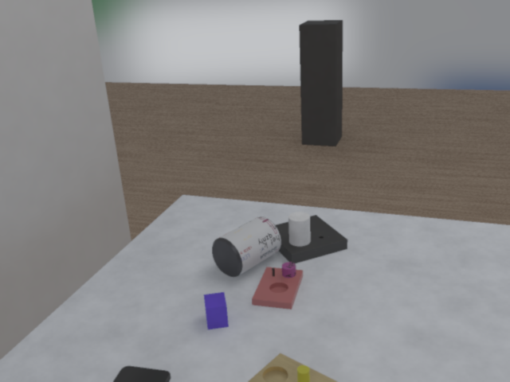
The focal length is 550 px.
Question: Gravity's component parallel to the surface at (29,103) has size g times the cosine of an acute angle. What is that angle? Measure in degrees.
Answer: 0 degrees

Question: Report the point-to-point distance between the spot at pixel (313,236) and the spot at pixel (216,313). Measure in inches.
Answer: 11.4 inches

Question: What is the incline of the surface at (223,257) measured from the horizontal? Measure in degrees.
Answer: 90 degrees

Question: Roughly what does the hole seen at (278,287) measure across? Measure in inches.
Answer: 1.2 inches

